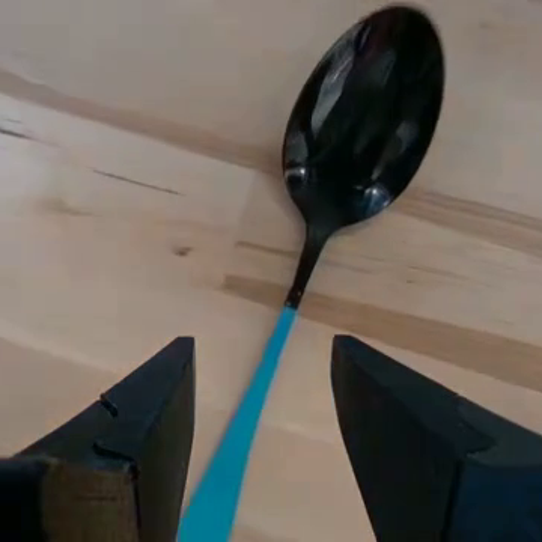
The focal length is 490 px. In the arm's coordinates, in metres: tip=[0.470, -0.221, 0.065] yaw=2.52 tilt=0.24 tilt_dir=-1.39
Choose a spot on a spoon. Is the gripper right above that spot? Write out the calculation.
Spoon: pixel (310, 264)
Where the gripper would land: (284, 288)
Error right in the image ~ 0.008 m
Error up in the image ~ 0.009 m
Image right, in the arm's axes = (cos(yaw), sin(yaw)) = (cos(2.52), sin(2.52)) = (-0.813, 0.582)
Image up, in the arm's axes = (-sin(yaw), cos(yaw)) = (-0.582, -0.813)
Move = error right * image right + error up * image up = 0.008 * (-0.813, 0.582) + 0.009 * (-0.582, -0.813) = (-0.012, -0.003) m
Target = tip + move = (0.470, -0.221) + (-0.012, -0.003) = (0.458, -0.224) m
Distance to move = sqrt((-0.012)**2 + (-0.003)**2) = 0.012 m
Lined up (within 0.02 m)? 0.012 < 0.02, so yes
